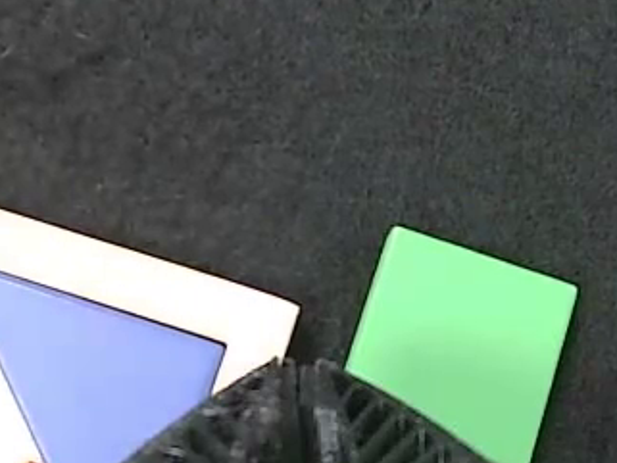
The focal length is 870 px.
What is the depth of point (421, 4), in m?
0.171
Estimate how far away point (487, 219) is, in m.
0.166
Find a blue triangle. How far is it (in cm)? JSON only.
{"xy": [98, 375], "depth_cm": 14.8}
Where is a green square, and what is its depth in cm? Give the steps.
Position in the image: (462, 331)
Endpoints: (362, 318), (550, 380)
Apparent size = sqrt((550 - 362)^2 + (380 - 318)^2) = 198 px
Actual size ≈ 3.5 cm
Distance from the camera = focal length * actual size / apparent size = 870 * 3.5 / 198 = 15.4 cm
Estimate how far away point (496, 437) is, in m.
0.152
